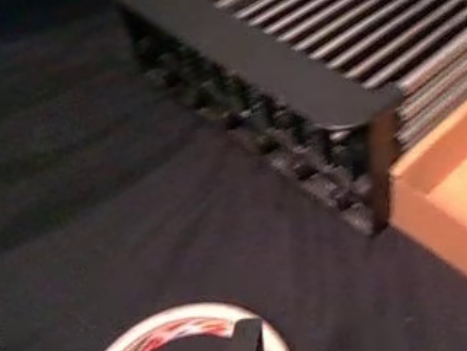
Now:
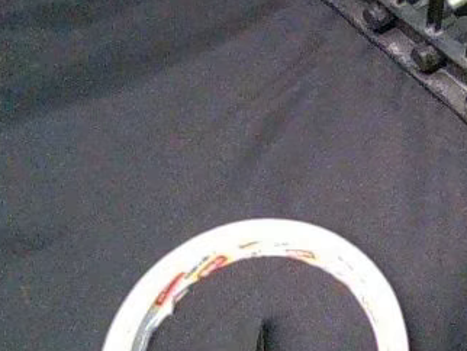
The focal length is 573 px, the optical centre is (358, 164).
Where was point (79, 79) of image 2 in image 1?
[31, 219]
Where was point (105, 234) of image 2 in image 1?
[63, 337]
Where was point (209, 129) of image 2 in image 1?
[139, 245]
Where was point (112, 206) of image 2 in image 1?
[67, 315]
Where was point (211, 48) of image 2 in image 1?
[136, 182]
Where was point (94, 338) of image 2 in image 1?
out of view
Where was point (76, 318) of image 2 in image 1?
out of view
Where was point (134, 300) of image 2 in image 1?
out of view
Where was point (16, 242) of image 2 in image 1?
out of view
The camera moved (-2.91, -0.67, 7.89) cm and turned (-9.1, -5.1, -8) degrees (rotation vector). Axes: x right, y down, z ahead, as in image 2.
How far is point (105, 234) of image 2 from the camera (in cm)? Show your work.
In image 1: (63, 337)
Lens distortion: small
With the camera's turn undone = (63, 337) rotated by (9.1, 5.1, 8) degrees = (119, 201)
Shift in y = 201 - 234 = -33 px
Pixels from centre = 201 - 164 = 37 px
Depth = (focal length * move down - pixels from centre * move ahead) / shift = (573 * (-0.67) - 37 * 7.89) / (-33) = (-383.91 - 291.93) / (-33) = -675.84 / (-33) = 20.5 cm
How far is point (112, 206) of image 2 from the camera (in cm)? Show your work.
In image 1: (67, 315)
Lens distortion: small
With the camera's turn undone = (67, 315) rotated by (9.1, 5.1, 8) degrees = (123, 181)
Shift in y = 181 - 206 = -25 px
Pixels from centre = 181 - 164 = 17 px
Depth = (focal length * move down - pixels from centre * move ahead) / shift = (573 * (-0.67) - 17 * 7.89) / (-25) = (-383.91 - 134.13) / (-25) = -518.04 / (-25) = 20.7 cm
